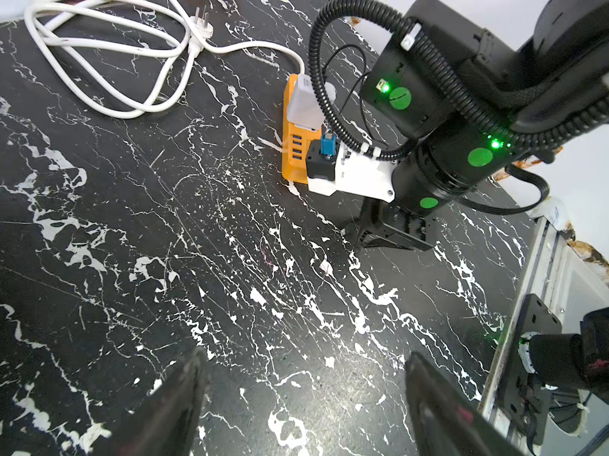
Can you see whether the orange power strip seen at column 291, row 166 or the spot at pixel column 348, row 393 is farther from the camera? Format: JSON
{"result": "orange power strip seen at column 291, row 166"}
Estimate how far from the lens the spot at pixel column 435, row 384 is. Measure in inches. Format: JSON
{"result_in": 3.1}
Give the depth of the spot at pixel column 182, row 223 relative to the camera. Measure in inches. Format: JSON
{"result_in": 11.0}
